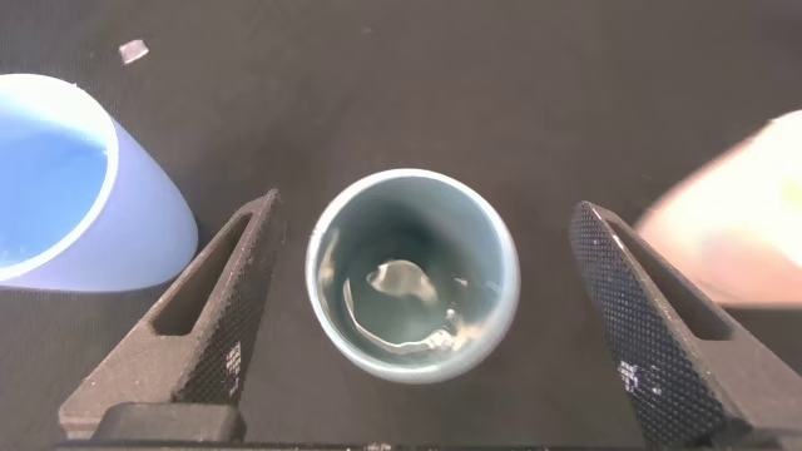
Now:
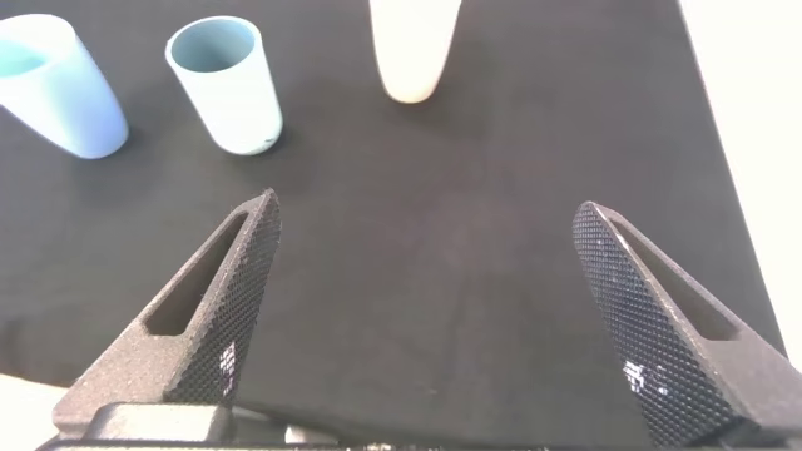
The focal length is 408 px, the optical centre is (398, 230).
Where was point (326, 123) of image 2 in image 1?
[518, 308]
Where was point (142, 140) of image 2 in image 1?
hidden
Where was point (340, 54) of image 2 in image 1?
[555, 154]
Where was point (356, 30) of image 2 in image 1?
[587, 106]
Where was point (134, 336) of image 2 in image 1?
on the gripper
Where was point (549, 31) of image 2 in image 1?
out of view
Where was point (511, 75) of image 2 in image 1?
out of view
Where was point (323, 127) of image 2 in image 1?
[513, 316]
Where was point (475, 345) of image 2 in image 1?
out of view
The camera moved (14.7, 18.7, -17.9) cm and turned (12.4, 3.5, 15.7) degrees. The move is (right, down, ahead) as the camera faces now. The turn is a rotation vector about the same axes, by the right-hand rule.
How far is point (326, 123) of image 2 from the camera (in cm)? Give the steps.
Match in image 1: (518, 308)
Lens distortion: small
Without the rotation = (518, 308) rotated by (-12.4, -3.5, -15.7) degrees = (527, 367)
Disparity in y = 367 - 123 = 244 px
Pixels from centre = 367 - 230 = 137 px
Depth = (focal length * move down - pixels from centre * move ahead) / disparity = (408 * 18.7 - 137 * (-17.9)) / 244 = (7629.6 - (-2452.3)) / 244 = 10081.9 / 244 = 41.3 cm
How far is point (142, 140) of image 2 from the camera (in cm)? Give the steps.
Match in image 1: hidden, so can't triangulate
Depth by eye: about 39.5 cm
